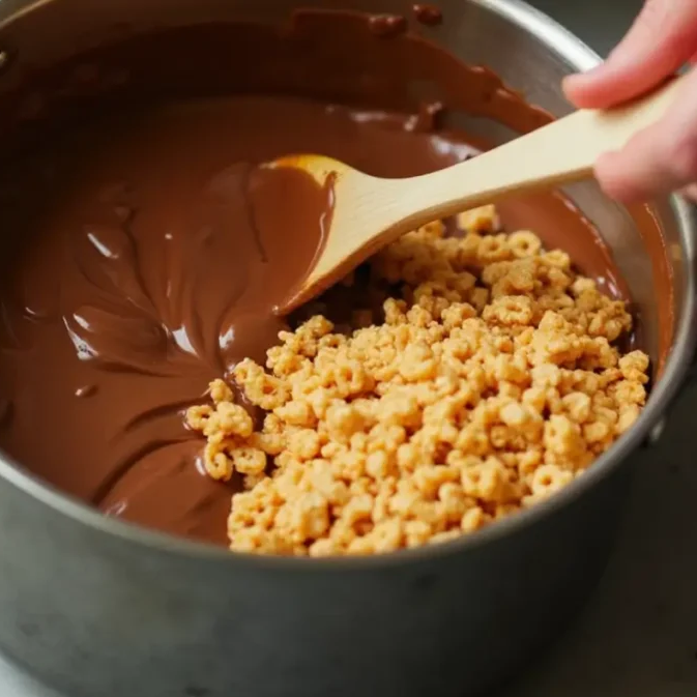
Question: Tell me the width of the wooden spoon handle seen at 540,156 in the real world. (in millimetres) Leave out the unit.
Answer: 17

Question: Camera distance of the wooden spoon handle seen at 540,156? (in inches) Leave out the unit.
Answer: 21.3

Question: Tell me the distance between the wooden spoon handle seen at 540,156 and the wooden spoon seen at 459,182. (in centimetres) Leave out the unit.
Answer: 3.4

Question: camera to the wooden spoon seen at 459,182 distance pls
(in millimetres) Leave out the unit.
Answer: 565

